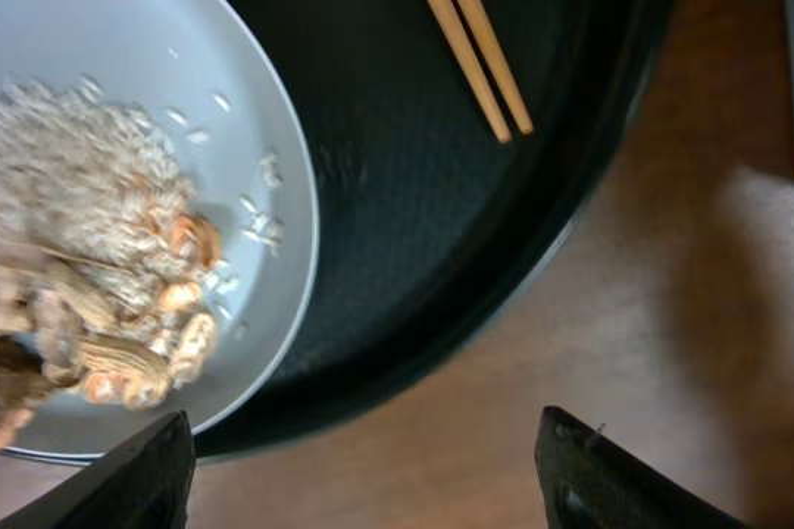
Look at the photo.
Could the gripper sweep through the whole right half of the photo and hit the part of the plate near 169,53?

no

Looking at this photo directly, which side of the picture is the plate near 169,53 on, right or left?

left

